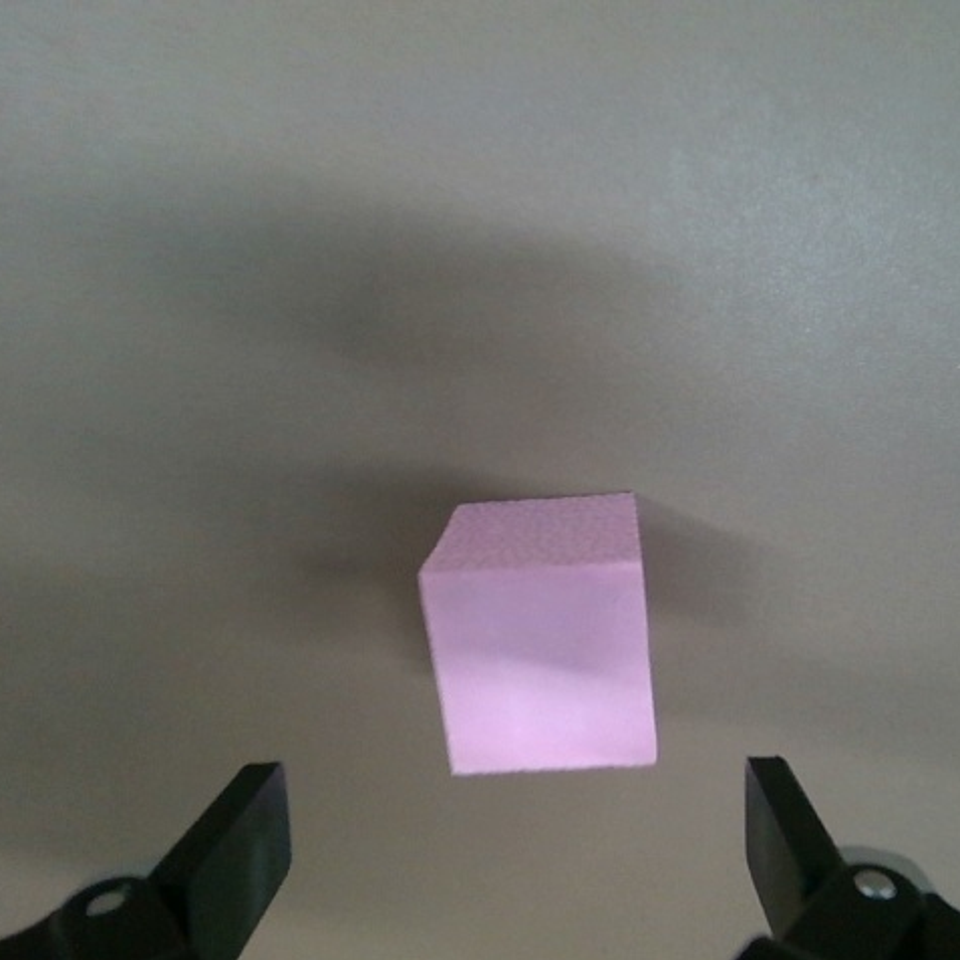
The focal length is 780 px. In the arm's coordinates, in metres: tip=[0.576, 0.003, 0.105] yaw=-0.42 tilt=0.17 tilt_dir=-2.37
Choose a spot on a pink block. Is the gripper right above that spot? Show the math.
Pink block: pixel (532, 582)
Going straight down, the gripper lands at: (540, 655)
Gap right in the picture ≈ -0.001 m
Gap up in the picture ≈ 0.022 m
Picture right, in the arm's axes = (cos(yaw), sin(yaw)) = (cos(-0.42), sin(-0.42)) = (0.913, -0.408)
Picture up, in the arm's axes = (-sin(yaw), cos(yaw)) = (0.408, 0.913)
Move = gap right * picture right + gap up * picture up = -0.001 * (0.913, -0.408) + 0.022 * (0.408, 0.913) = (0.008, 0.020) m
New position = tip + move = (0.576, 0.003) + (0.008, 0.020) = (0.584, 0.023) m
Distance to move = sqrt(0.008^2 + 0.020^2) = 0.022 m
Lined up (within 0.02 m)? 0.022 >= 0.02, so no
